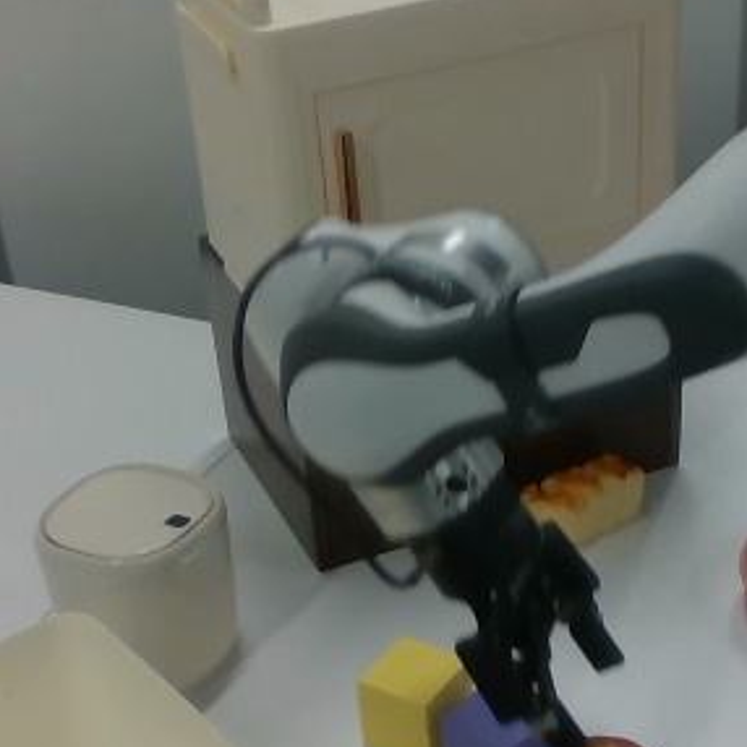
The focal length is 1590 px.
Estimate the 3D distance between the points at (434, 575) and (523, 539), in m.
0.058
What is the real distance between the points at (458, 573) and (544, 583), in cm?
6.6
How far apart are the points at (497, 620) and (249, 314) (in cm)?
23.2
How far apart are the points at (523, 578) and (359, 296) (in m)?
0.249
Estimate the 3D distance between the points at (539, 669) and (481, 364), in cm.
26.5
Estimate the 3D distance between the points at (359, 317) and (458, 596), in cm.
23.1
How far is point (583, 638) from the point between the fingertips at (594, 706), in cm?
5.1
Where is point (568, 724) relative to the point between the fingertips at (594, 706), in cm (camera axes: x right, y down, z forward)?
-2.2, 0.4, -4.9
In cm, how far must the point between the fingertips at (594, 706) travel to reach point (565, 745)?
5.8
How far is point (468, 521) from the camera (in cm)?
93.2
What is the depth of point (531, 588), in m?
0.977
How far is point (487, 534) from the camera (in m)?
0.935
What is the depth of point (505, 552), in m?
0.940
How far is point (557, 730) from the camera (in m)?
0.949
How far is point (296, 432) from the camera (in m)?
0.813
